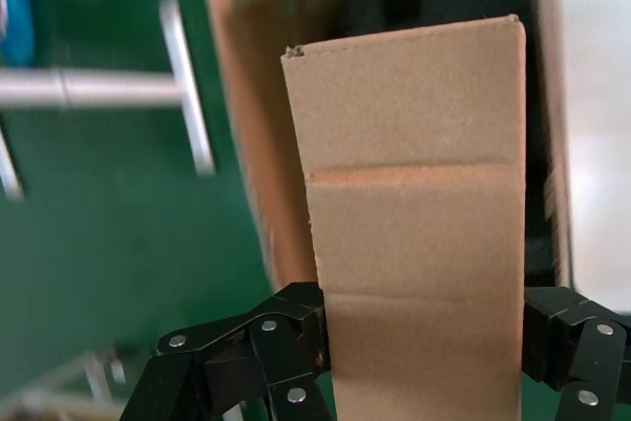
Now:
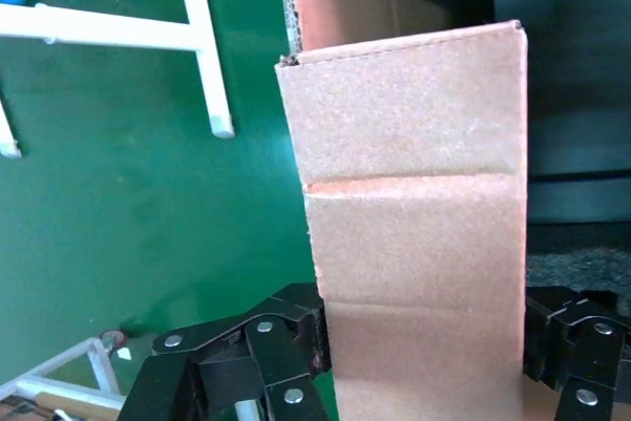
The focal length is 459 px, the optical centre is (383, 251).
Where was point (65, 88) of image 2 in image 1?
[64, 135]
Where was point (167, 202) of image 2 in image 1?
[156, 231]
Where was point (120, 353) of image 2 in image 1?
[114, 369]
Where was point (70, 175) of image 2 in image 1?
[69, 211]
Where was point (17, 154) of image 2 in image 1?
[20, 195]
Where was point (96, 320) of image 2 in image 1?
[92, 338]
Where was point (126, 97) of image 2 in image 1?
[119, 141]
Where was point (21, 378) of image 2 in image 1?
[26, 395]
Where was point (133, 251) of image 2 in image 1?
[127, 277]
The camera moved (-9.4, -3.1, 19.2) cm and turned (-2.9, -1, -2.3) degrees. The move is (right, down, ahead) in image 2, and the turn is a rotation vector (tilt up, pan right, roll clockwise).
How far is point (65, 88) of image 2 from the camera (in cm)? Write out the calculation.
In image 1: (64, 135)
Lens distortion: small
With the camera's turn undone = (64, 135) rotated by (2.9, 1, 2.3) degrees = (76, 99)
Parallax in x = 76 - 65 = 11 px
Pixels from centre = 76 - 383 = -307 px
Depth = (focal length × move right - pixels from centre × move ahead) / parallax = (459 × (-9.4) - (-307) × 19.2) / 11 = (-4314.6 - (-5894.4)) / 11 = 1579.8 / 11 = 143.6 cm
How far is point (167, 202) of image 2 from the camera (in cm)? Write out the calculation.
In image 1: (156, 231)
Lens distortion: small
With the camera's turn undone = (156, 231) rotated by (2.9, 1, 2.3) degrees = (166, 199)
Parallax in y = 199 - 202 = -3 px, too small to triangulate
Estimated depth ≈ 145.4 cm
